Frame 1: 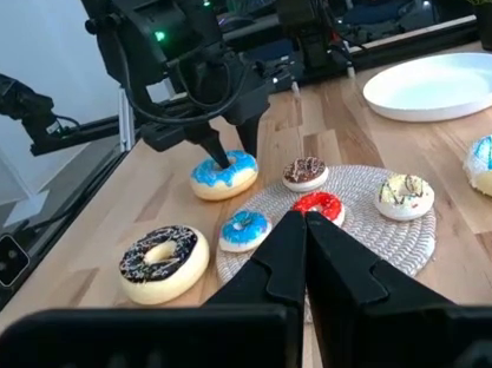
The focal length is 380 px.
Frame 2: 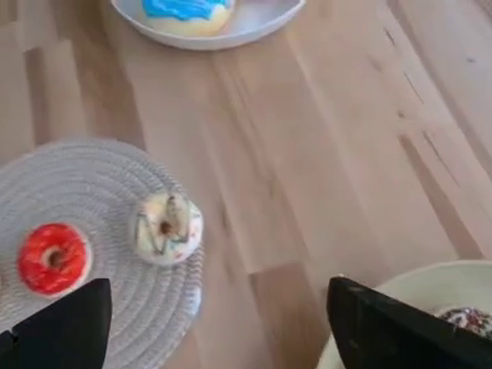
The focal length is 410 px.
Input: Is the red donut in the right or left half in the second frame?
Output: left
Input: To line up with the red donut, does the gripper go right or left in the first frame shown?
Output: right
